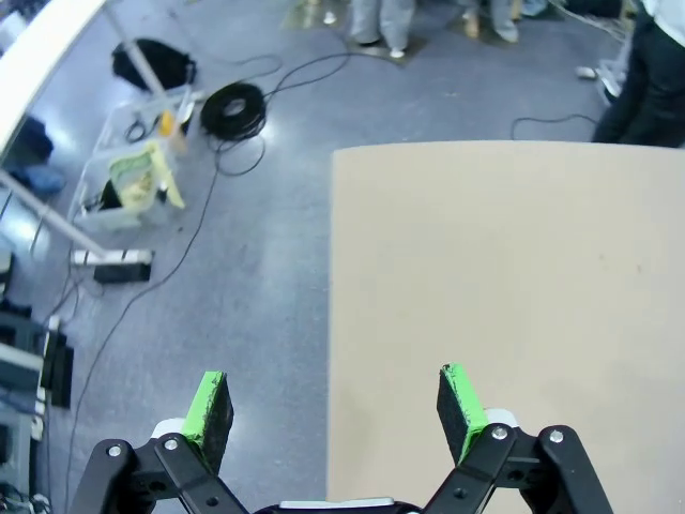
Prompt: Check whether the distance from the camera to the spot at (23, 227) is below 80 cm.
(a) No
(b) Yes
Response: a

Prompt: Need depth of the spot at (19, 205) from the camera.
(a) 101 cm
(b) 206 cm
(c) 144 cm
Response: b

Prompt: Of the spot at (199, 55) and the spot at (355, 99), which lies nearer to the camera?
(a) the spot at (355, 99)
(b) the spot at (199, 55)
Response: a

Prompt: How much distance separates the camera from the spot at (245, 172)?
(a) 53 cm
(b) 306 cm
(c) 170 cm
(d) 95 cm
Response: c

